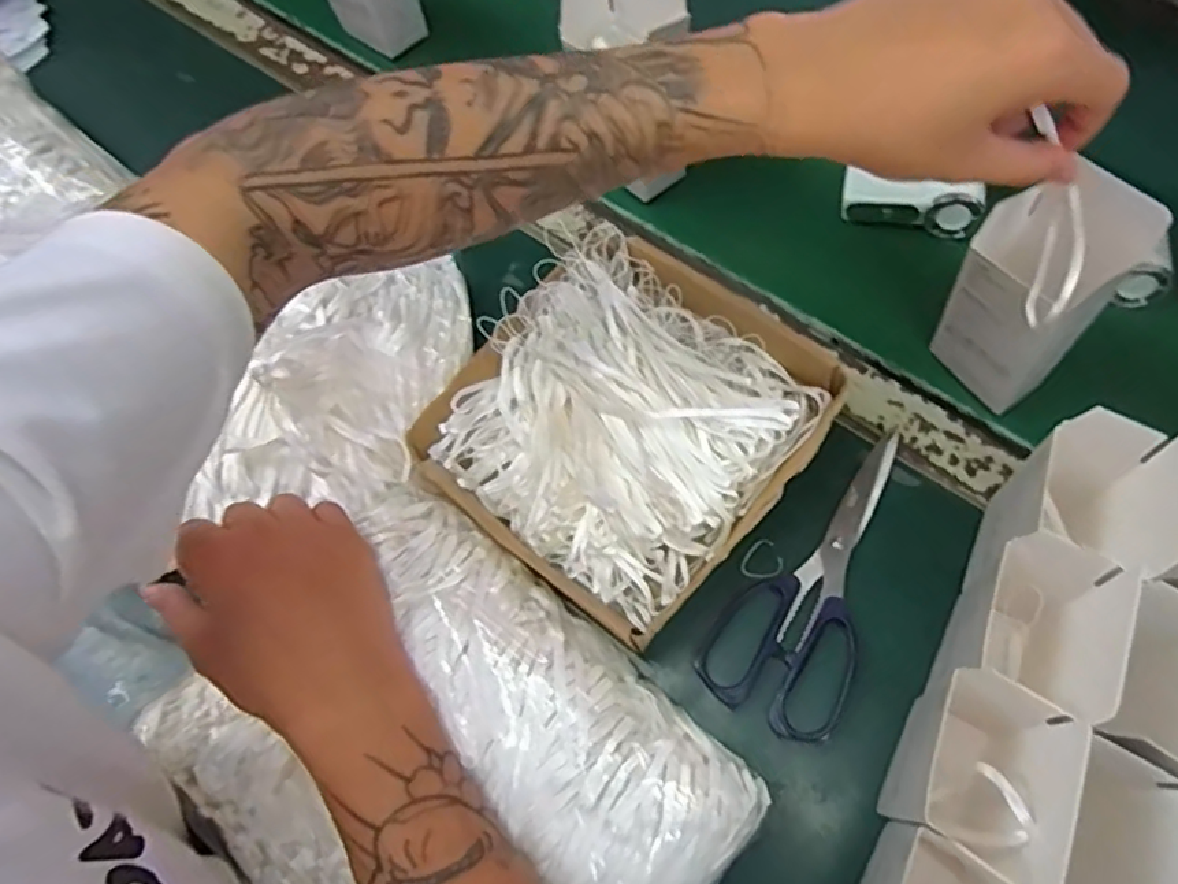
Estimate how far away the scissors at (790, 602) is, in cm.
44.4
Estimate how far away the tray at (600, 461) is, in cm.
45.6
